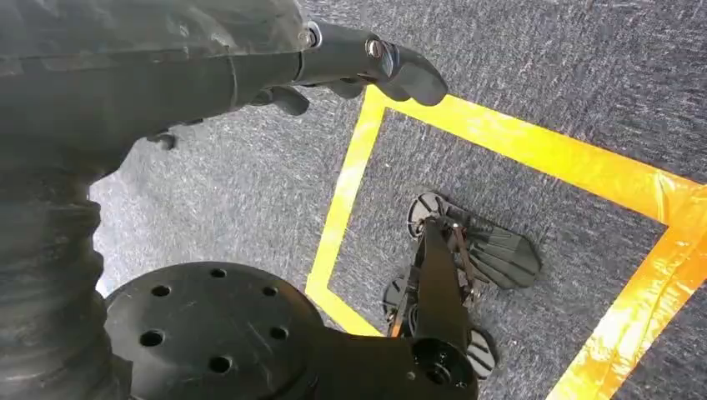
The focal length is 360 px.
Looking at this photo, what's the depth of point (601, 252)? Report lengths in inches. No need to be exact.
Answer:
13 inches
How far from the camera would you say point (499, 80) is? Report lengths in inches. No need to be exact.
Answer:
14 inches
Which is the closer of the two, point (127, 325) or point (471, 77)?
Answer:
point (127, 325)
